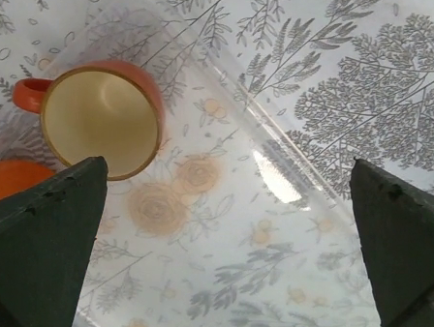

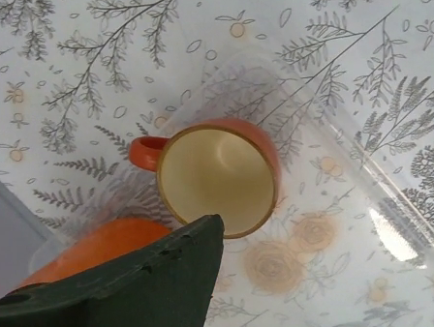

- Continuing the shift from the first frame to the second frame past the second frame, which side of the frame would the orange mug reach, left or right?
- Right
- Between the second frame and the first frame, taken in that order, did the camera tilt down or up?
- Down
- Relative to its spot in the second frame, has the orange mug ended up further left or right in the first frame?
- Left
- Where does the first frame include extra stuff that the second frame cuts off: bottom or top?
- Bottom
